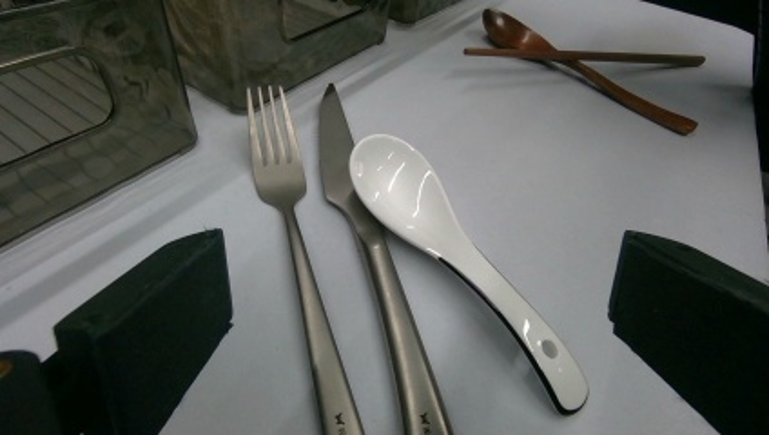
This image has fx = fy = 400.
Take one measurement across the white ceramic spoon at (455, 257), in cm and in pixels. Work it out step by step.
Actual span ≈ 13.6 cm
Edge pixels: (361, 140), (578, 410)
Apparent span = √((578 − 361)² + (410 − 140)²) = 346 px
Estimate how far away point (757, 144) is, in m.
0.271
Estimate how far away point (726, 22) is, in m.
0.438
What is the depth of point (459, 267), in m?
0.153
